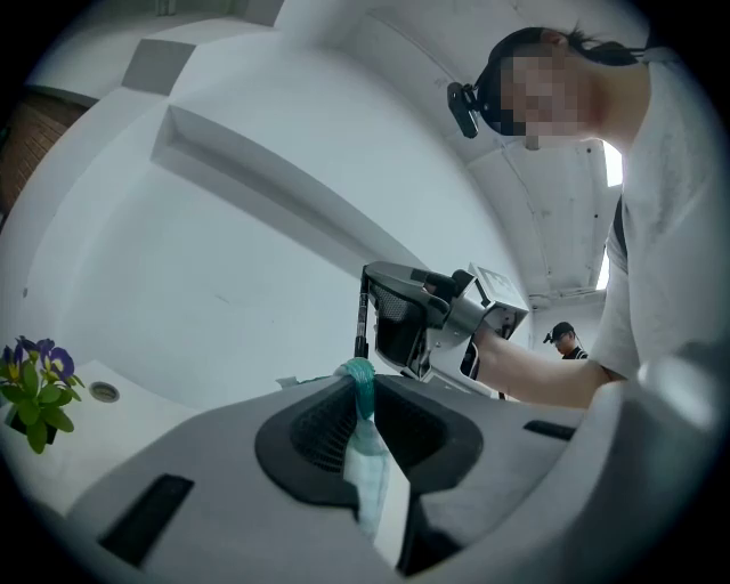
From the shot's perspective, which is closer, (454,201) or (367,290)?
(367,290)

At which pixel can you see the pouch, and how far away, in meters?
(362, 395), 0.099 meters

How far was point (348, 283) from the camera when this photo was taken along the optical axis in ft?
2.249

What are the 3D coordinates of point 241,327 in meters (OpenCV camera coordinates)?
(-0.375, 0.112, 0.456)

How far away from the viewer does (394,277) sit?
0.611 feet

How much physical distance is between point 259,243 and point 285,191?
0.229 meters

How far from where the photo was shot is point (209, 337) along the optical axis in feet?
1.309

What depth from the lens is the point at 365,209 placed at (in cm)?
58.0

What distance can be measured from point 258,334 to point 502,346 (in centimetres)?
58.7

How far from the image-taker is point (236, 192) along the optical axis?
473 mm

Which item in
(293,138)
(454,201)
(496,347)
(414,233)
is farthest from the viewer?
(454,201)

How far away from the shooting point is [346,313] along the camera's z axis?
0.664 m

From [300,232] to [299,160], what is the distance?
0.814 ft

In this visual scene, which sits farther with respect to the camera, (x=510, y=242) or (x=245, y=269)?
(x=510, y=242)

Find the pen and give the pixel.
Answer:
(362, 315)

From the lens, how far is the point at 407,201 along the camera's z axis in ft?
2.398

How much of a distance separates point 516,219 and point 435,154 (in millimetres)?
1657

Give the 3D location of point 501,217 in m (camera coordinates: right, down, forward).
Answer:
(1.858, -1.008, 1.867)

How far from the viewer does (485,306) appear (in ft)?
0.466
